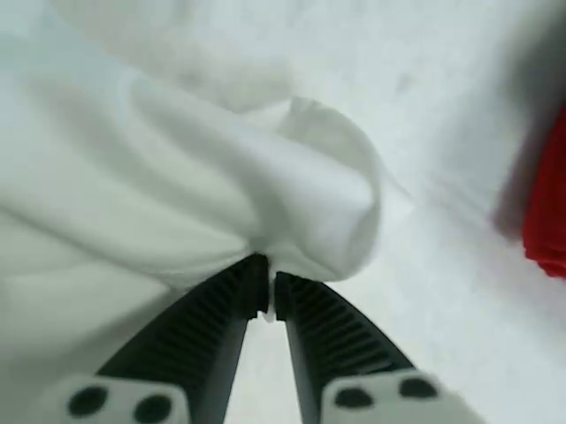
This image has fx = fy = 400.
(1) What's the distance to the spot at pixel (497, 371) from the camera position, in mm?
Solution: approximately 149mm
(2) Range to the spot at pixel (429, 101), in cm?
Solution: approximately 13.3cm
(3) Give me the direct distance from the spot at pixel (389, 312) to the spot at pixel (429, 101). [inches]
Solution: approximately 2.9in
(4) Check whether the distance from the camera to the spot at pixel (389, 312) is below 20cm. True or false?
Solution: true
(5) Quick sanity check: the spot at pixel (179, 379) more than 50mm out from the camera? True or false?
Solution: true
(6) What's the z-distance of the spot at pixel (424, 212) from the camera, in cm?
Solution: approximately 13.7cm
